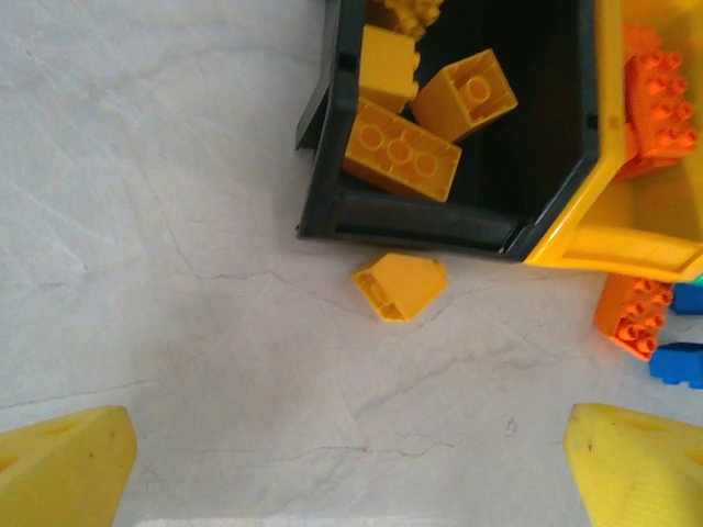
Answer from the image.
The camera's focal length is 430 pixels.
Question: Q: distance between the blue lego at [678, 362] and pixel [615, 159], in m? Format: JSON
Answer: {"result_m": 0.161}

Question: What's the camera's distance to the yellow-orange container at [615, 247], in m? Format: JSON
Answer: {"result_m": 0.229}

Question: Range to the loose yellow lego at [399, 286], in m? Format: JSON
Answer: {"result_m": 0.202}

